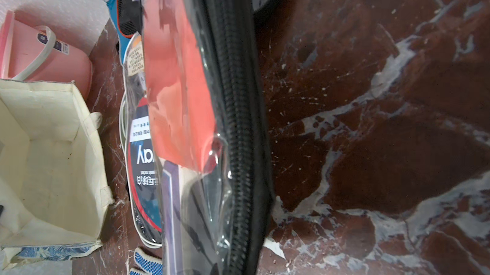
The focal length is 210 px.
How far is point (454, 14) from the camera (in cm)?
12.7
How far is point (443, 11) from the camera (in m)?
0.130
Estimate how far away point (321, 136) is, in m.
0.173
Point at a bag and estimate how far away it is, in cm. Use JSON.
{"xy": [35, 137], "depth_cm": 52.4}
